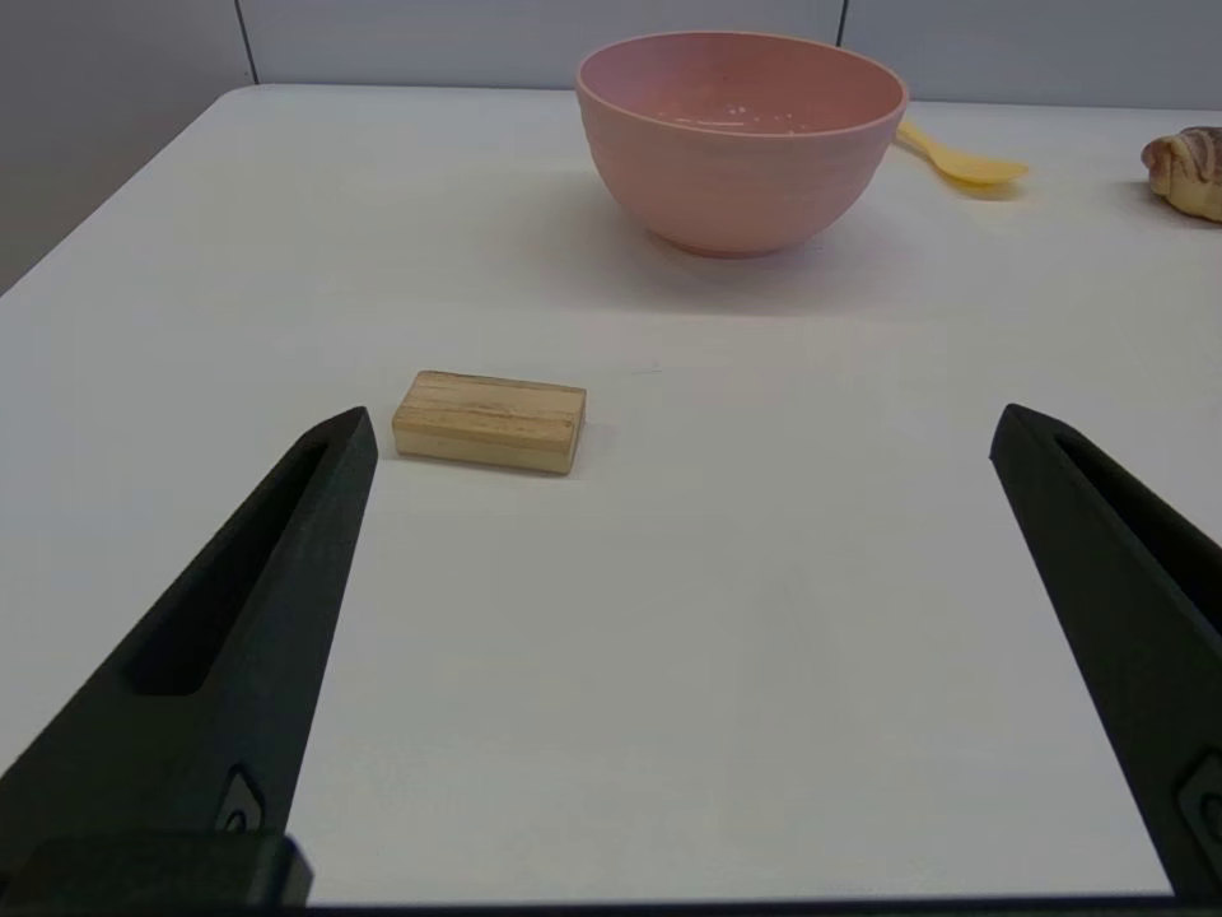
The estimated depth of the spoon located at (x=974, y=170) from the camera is 47.7 cm.
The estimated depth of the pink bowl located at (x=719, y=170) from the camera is 32.5 cm.
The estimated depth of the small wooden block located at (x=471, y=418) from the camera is 27.3 cm.
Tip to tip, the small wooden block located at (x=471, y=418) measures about 6.2 cm.
